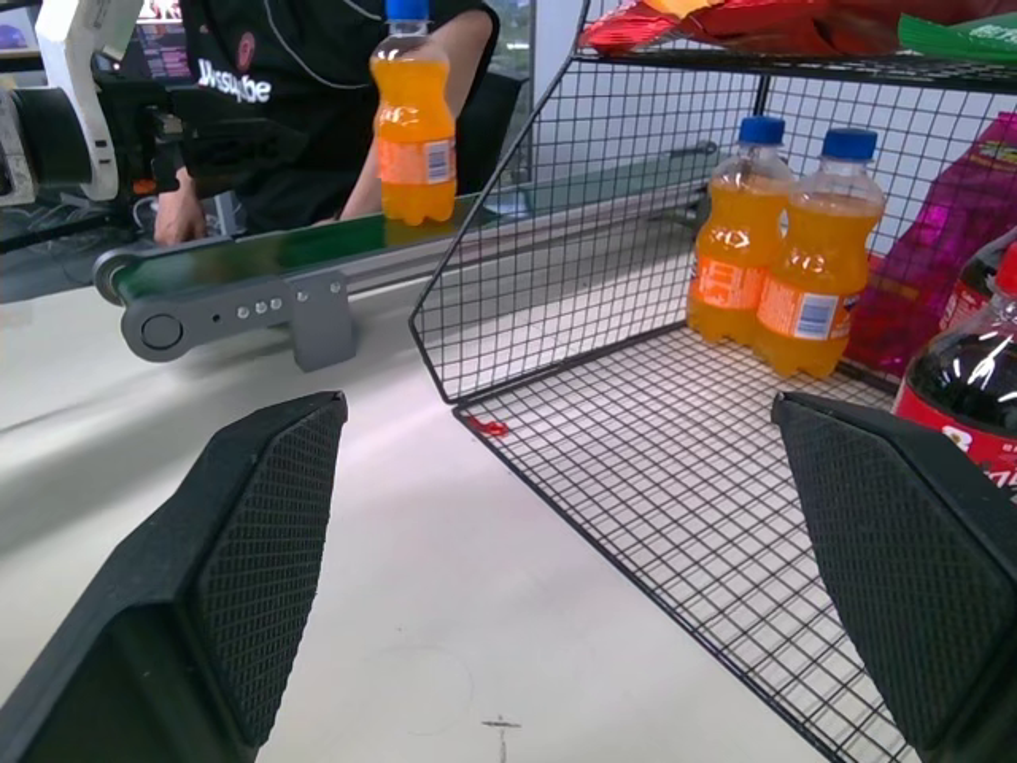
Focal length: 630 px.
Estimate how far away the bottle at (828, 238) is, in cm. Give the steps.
Actual size ≈ 15.5 cm
Edges: (789, 375), (859, 130)
Size in the image = √((859 − 789)² + (375 − 130)²) = 255 px
Depth = focal length × actual size ÷ size in the image = 630 × 15.5 ÷ 255 = 38.3 cm
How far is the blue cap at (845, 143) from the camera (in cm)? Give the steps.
Actual size ≈ 2.8 cm
Edges: (824, 140), (874, 148)
Size in the image = √((874 − 824)² + (148 − 140)²) = 51 px
Depth = focal length × actual size ÷ size in the image = 630 × 2.8 ÷ 51 = 34.6 cm
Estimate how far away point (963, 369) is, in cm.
23.1
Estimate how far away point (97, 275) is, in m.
0.41
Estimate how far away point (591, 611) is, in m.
0.27
